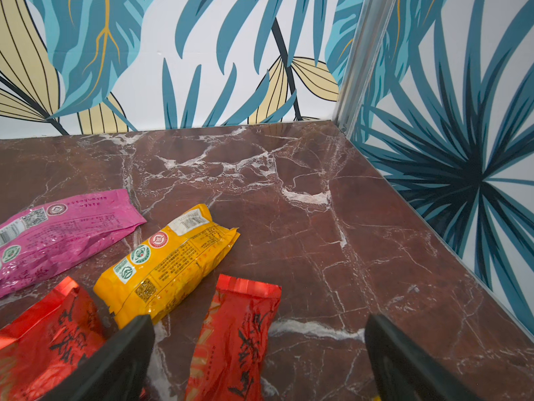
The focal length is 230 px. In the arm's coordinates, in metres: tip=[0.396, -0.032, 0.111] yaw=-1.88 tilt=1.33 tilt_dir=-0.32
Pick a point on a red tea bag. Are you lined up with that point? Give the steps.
Red tea bag: at (229, 354)
Going straight down, the gripper lands at: (253, 372)
Offset right in the image ≈ -0.016 m
Offset up in the image ≈ 0.010 m
Image right, in the arm's axes = (cos(yaw), sin(yaw)) = (cos(-1.88), sin(-1.88)) = (-0.304, -0.953)
Image up, in the arm's axes = (-sin(yaw), cos(yaw)) = (0.953, -0.304)
Move = offset right × image right + offset up × image up = -0.016 × (-0.304, -0.953) + 0.010 × (0.953, -0.304) = (0.014, 0.012) m
Goal = tip + move = (0.396, -0.032) + (0.014, 0.012) = (0.410, -0.020) m
Distance to move = √(0.014² + 0.012²) = 0.018 m
Lined up (within 0.02 m)? 0.018 < 0.02, so yes
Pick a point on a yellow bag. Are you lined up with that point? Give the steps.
Yellow bag: at (145, 286)
Going straight down, the gripper lands at: (253, 372)
Offset right in the image ≈ -0.084 m
Offset up in the image ≈ 0.049 m
Image right, in the arm's axes = (cos(yaw), sin(yaw)) = (cos(-1.88), sin(-1.88)) = (-0.304, -0.953)
Image up, in the arm's axes = (-sin(yaw), cos(yaw)) = (0.953, -0.304)
Move = offset right × image right + offset up × image up = -0.084 × (-0.304, -0.953) + 0.049 × (0.953, -0.304) = (0.072, 0.065) m
Goal = tip + move = (0.396, -0.032) + (0.072, 0.065) = (0.468, 0.033) m
Distance to move = √(0.072² + 0.065²) = 0.097 m
Lined up (within 0.02 m)? 0.097 ≥ 0.02, so no
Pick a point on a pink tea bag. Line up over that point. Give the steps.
Pink tea bag: at (58, 233)
Going straight down, the gripper lands at: (253, 372)
Offset right in the image ≈ -0.174 m
Offset up in the image ≈ 0.089 m
Image right, in the arm's axes = (cos(yaw), sin(yaw)) = (cos(-1.88), sin(-1.88)) = (-0.304, -0.953)
Image up, in the arm's axes = (-sin(yaw), cos(yaw)) = (0.953, -0.304)
Move = offset right × image right + offset up × image up = -0.174 × (-0.304, -0.953) + 0.089 × (0.953, -0.304) = (0.138, 0.139) m
Goal = tip + move = (0.396, -0.032) + (0.138, 0.139) = (0.534, 0.107) m
Distance to move = √(0.138² + 0.139²) = 0.196 m
Lined up already (within 0.02 m)? 0.196 ≥ 0.02, so no
